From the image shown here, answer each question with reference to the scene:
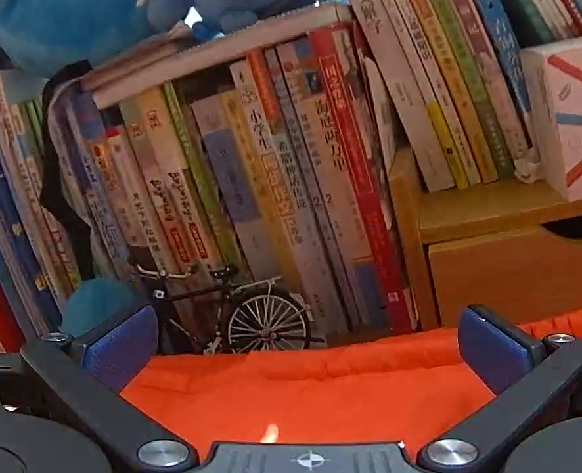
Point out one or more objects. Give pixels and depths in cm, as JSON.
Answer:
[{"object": "model bicycle", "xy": [232, 311], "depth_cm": 37.2}]

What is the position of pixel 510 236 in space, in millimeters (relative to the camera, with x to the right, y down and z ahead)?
(135, 2, 283)

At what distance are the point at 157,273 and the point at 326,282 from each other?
13.6cm

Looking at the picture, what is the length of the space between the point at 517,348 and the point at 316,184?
0.262m

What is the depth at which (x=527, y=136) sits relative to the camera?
0.321 metres

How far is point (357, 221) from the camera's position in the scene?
34.4 centimetres

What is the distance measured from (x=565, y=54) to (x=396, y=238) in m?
0.158

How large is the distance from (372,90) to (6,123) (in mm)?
292

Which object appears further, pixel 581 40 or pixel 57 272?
pixel 57 272

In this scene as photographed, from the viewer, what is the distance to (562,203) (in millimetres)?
269

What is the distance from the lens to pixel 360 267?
355mm

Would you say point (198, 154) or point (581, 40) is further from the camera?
point (198, 154)

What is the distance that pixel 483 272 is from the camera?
29.5cm

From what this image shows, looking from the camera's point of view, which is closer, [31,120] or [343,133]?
[343,133]

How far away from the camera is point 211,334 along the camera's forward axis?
1.270ft

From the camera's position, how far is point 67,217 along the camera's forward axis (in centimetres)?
36.1

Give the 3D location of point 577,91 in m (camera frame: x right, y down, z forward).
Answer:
(0.164, -0.080, 0.238)

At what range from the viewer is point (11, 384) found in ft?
0.260
